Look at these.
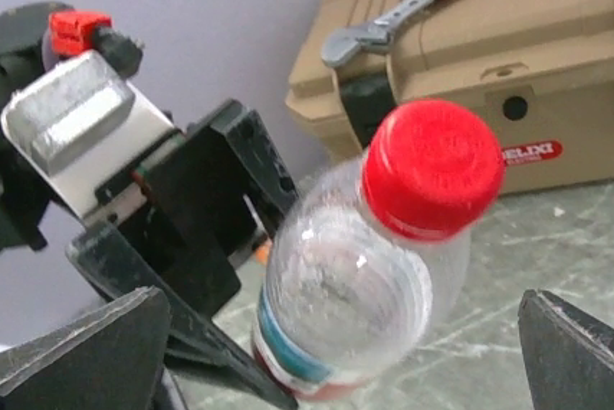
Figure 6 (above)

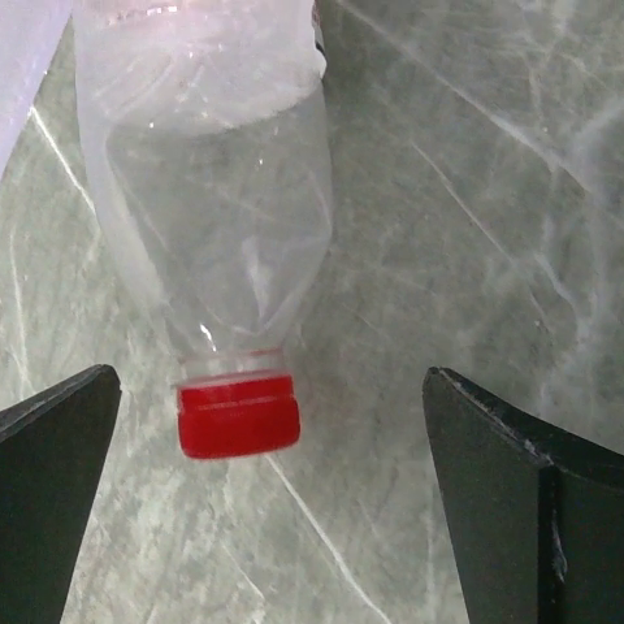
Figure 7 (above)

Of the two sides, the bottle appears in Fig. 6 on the right.
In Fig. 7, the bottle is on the left.
